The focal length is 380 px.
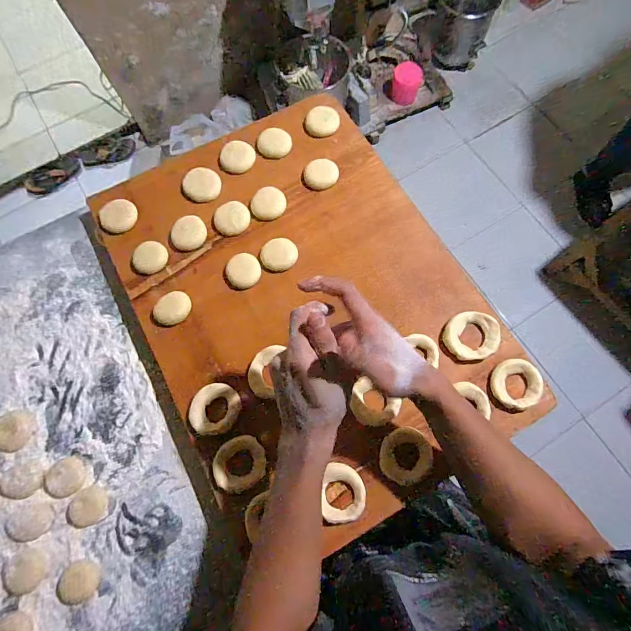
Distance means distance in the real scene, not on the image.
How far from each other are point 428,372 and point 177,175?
0.483 metres

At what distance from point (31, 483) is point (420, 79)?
6.376 ft

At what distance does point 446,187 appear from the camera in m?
1.783

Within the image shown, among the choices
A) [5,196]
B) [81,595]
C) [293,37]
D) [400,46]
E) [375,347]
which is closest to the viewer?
[375,347]

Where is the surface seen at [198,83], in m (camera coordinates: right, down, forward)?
(-0.497, -0.995, 1.657)

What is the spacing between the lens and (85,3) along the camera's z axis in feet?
4.355

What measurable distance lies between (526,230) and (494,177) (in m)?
0.286

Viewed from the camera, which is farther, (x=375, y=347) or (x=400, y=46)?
(x=400, y=46)

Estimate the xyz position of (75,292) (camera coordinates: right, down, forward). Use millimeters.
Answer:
(-369, -35, 603)

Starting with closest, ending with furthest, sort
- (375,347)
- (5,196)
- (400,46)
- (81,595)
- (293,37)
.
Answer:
(375,347) → (81,595) → (293,37) → (400,46) → (5,196)

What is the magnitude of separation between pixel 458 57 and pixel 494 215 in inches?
29.62

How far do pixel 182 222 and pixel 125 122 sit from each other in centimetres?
163.3

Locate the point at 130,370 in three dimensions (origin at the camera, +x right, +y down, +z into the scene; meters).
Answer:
(-0.267, 0.080, 0.561)

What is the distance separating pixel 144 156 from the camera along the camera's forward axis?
6.133 ft

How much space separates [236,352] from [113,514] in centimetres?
26.1

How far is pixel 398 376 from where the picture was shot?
1.086 feet

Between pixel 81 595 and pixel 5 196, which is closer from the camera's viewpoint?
pixel 81 595

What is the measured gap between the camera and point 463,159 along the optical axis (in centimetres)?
171.1

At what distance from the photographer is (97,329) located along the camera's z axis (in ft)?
1.913

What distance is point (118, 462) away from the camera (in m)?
0.525

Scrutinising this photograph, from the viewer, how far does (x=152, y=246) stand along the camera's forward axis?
1.864 feet

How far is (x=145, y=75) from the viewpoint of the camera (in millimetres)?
1555

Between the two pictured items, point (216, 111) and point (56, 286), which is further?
point (216, 111)
